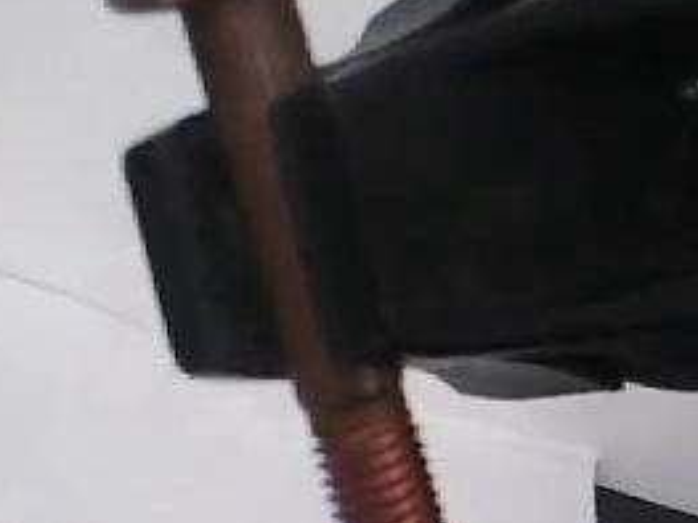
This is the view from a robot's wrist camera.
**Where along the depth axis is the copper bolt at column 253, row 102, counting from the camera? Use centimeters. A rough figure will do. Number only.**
11

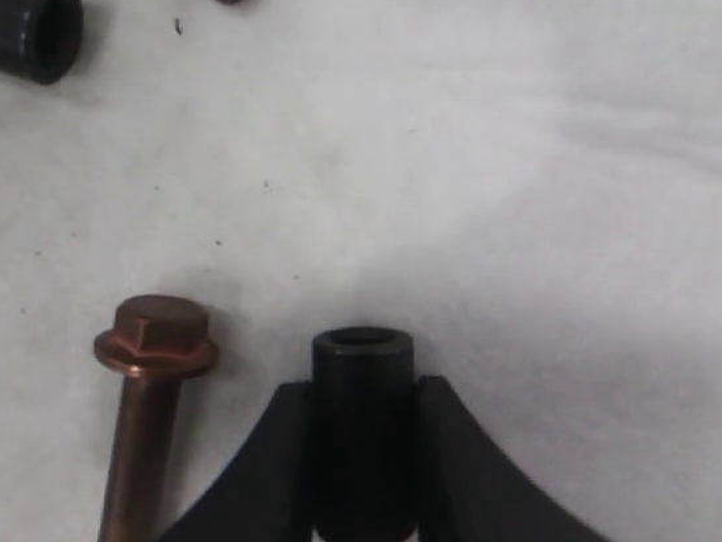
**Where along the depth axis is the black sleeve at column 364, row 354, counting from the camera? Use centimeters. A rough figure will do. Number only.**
10

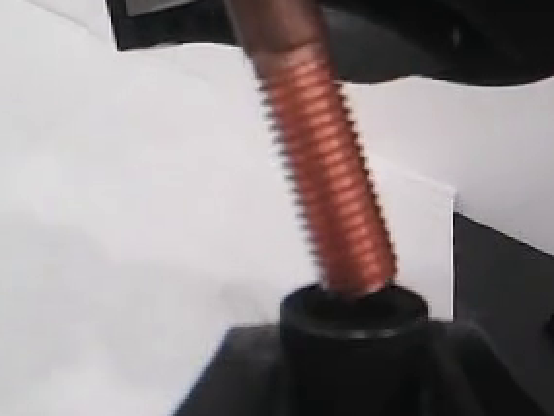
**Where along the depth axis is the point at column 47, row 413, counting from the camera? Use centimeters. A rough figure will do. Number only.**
45

